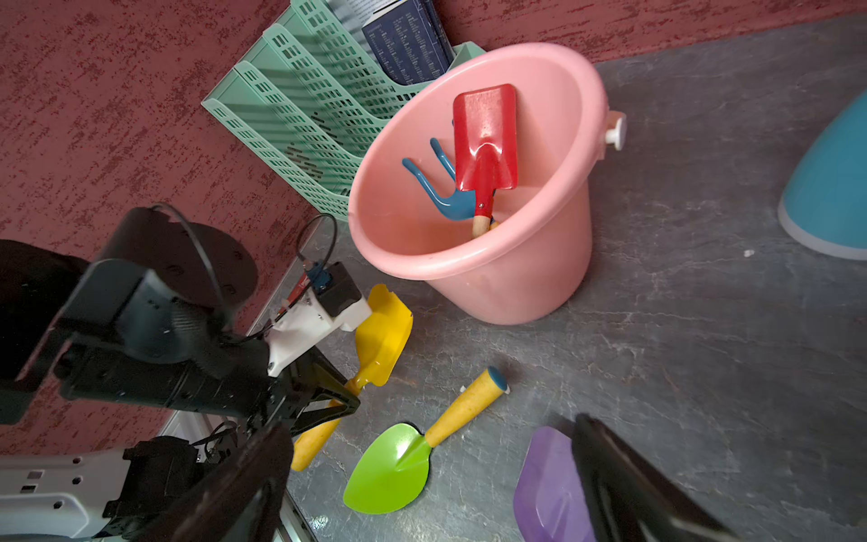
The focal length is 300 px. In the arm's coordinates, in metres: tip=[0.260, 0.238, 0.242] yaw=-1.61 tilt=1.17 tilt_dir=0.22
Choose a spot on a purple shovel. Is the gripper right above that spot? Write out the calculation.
Purple shovel: pixel (552, 516)
Spot straight below the gripper: (567, 482)
Error right in the image ≈ -0.019 m
Error up in the image ≈ -0.022 m
Image right, in the arm's axes = (cos(yaw), sin(yaw)) = (cos(-1.61), sin(-1.61)) = (-0.039, -0.999)
Image up, in the arm's axes = (-sin(yaw), cos(yaw)) = (0.999, -0.039)
Move = error right * image right + error up * image up = -0.019 * (-0.039, -0.999) + (-0.022) * (0.999, -0.039) = (-0.021, 0.020) m
Goal = tip + move = (0.260, 0.238) + (-0.021, 0.020) = (0.239, 0.258) m
Distance to move = sqrt((-0.021)^2 + 0.020^2) = 0.029 m
Lined up (within 0.02 m)? 0.029 >= 0.02, so no
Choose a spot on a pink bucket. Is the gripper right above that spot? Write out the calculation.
Pink bucket: pixel (513, 273)
Spot straight below the gripper: (567, 482)
Error right in the image ≈ 0.013 m (as if seen from straight overhead; perspective puts the point's pixel left of the landing spot)
Error up in the image ≈ 0.115 m
Image right, in the arm's axes = (cos(yaw), sin(yaw)) = (cos(-1.61), sin(-1.61)) = (-0.039, -0.999)
Image up, in the arm's axes = (-sin(yaw), cos(yaw)) = (0.999, -0.039)
Move = error right * image right + error up * image up = 0.013 * (-0.039, -0.999) + 0.115 * (0.999, -0.039) = (0.114, -0.017) m
Goal = tip + move = (0.260, 0.238) + (0.114, -0.017) = (0.374, 0.221) m
Distance to move = sqrt(0.114^2 + (-0.017)^2) = 0.115 m
Lined up (within 0.02 m)? 0.115 >= 0.02, so no
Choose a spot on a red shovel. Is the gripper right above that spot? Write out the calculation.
Red shovel: pixel (486, 115)
Spot straight below the gripper: (567, 482)
Error right in the image ≈ 0.019 m (as if seen from straight overhead; perspective puts the point's pixel left of the landing spot)
Error up in the image ≈ 0.272 m
Image right, in the arm's axes = (cos(yaw), sin(yaw)) = (cos(-1.61), sin(-1.61)) = (-0.039, -0.999)
Image up, in the arm's axes = (-sin(yaw), cos(yaw)) = (0.999, -0.039)
Move = error right * image right + error up * image up = 0.019 * (-0.039, -0.999) + 0.272 * (0.999, -0.039) = (0.271, -0.030) m
Goal = tip + move = (0.260, 0.238) + (0.271, -0.030) = (0.531, 0.208) m
Distance to move = sqrt(0.271^2 + (-0.030)^2) = 0.273 m
Lined up (within 0.02 m)? 0.273 >= 0.02, so no
